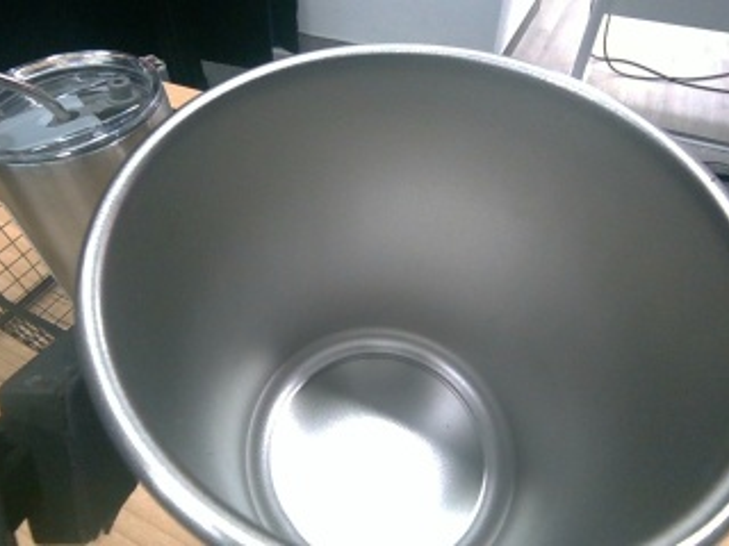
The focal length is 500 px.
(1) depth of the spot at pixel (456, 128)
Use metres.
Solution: The spot at pixel (456, 128) is at a depth of 0.099 m.
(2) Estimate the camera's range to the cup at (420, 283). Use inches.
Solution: The cup at (420, 283) appears at a camera distance of 4.9 in.
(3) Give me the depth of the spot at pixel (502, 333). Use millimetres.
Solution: The camera sees the spot at pixel (502, 333) at a depth of 118 mm.
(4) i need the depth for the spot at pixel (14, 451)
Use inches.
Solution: The spot at pixel (14, 451) has a depth from the camera of 2.5 in.
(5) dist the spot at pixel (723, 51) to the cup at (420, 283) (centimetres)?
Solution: The estimated distance from the cup at (420, 283) to the spot at pixel (723, 51) is 246.2 cm.
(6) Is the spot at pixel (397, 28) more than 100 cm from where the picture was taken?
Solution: Yes
